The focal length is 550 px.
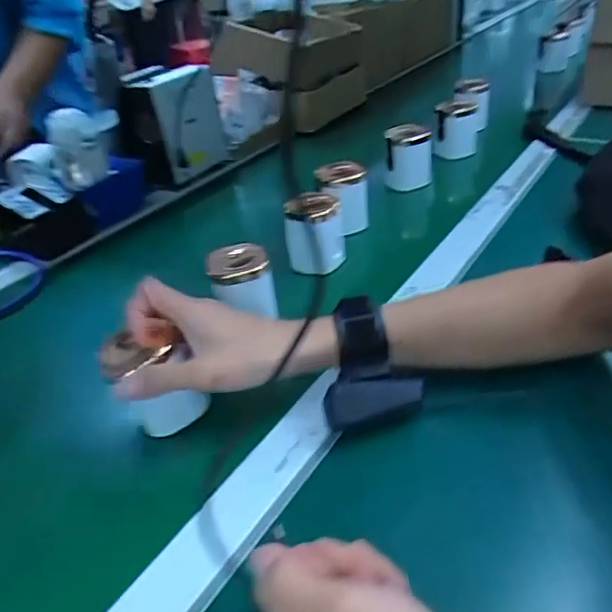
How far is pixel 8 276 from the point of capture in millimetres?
643

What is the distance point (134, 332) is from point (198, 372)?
2.66 inches

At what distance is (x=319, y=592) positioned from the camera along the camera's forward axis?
9.20 inches

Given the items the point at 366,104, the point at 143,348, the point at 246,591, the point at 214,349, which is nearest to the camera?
the point at 246,591

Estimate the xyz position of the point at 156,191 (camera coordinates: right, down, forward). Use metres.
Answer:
(-0.214, -0.165, 0.780)

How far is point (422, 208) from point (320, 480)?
0.507 m

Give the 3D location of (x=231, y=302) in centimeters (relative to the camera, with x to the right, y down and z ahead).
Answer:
(-6.6, -0.3, 48.8)

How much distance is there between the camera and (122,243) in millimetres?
733

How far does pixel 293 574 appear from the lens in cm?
24.4

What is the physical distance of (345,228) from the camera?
63.9cm

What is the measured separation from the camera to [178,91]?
770 millimetres

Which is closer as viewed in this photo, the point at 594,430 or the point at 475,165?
the point at 594,430

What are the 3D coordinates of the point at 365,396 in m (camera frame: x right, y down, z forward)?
(0.041, 0.064, 0.383)

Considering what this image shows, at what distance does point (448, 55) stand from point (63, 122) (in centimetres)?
124.9

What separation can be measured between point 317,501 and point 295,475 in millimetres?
27

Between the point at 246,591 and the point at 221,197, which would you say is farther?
the point at 221,197

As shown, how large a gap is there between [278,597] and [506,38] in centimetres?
233.1

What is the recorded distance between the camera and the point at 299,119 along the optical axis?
96.8 cm

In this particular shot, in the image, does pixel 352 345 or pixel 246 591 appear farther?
pixel 352 345

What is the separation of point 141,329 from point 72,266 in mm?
335

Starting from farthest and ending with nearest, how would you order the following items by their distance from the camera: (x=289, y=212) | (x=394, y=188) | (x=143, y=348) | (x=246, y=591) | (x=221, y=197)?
1. (x=221, y=197)
2. (x=394, y=188)
3. (x=289, y=212)
4. (x=143, y=348)
5. (x=246, y=591)

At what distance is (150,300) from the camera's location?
1.292 feet

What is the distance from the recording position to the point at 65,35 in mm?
1064
